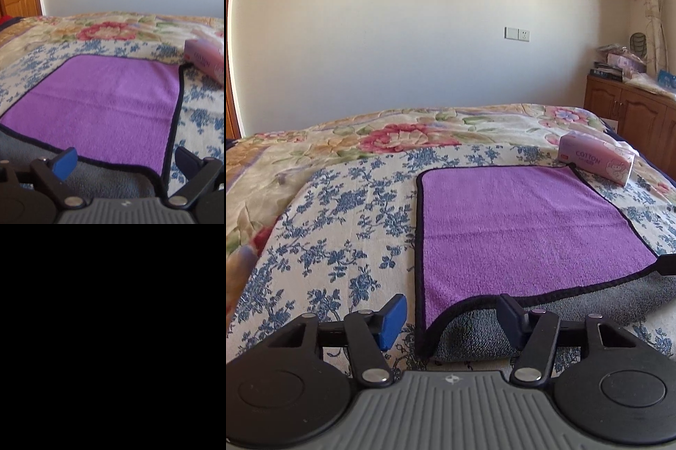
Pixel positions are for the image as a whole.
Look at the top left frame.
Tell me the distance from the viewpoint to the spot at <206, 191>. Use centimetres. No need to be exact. About 6 cm
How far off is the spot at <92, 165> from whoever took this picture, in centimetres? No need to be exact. About 20 cm
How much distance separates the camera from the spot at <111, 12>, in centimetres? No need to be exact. About 86 cm
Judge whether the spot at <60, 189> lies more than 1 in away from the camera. Yep
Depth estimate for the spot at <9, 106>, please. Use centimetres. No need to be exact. About 32 cm
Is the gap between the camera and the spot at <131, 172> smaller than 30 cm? Yep
